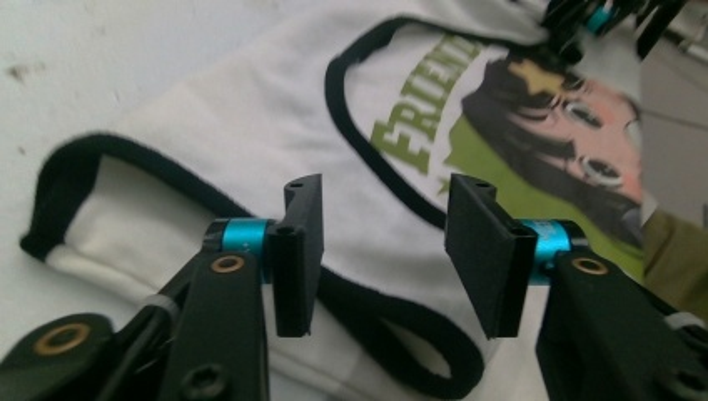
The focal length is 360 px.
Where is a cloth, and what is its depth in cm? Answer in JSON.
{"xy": [264, 122], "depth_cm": 15.9}
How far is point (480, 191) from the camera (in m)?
0.095
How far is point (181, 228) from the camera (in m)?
0.121
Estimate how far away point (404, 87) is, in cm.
19.5
